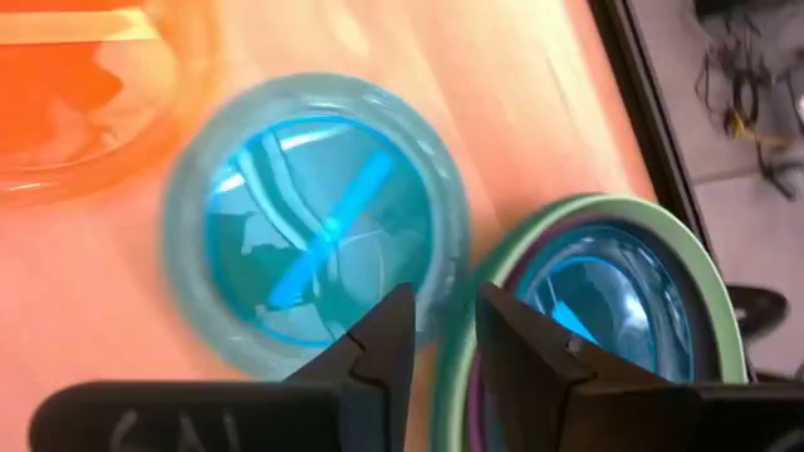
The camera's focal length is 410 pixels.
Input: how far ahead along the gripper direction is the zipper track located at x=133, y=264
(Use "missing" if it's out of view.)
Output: missing
